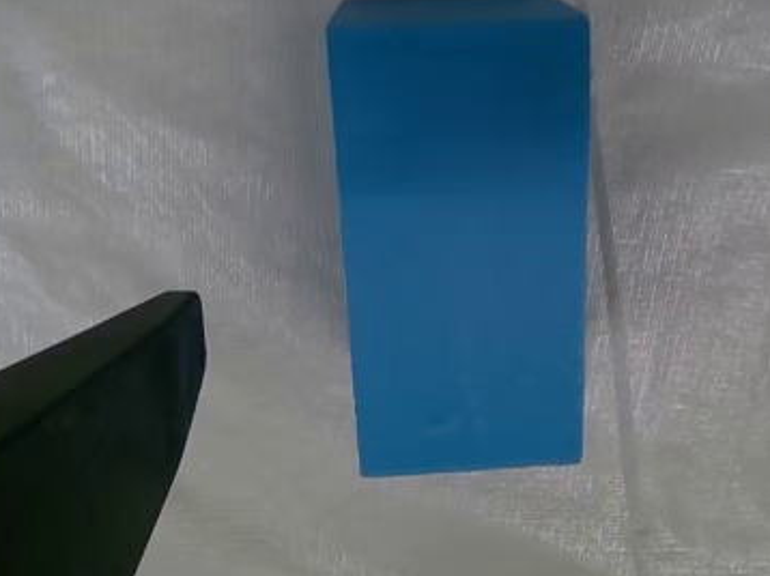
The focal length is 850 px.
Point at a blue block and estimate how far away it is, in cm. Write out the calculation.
Pixel: (459, 91)
Opposite edges: (342, 238), (585, 229)
Size in pixels = √((585 - 342)² + (238 - 229)²) = 243 px
Real size ≈ 3.9 cm
Distance = focal length · real size / size in pixels = 850 · 3.9 / 243 = 13.6 cm
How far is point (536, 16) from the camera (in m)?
0.130
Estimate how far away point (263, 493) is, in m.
0.193
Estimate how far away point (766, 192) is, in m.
0.177
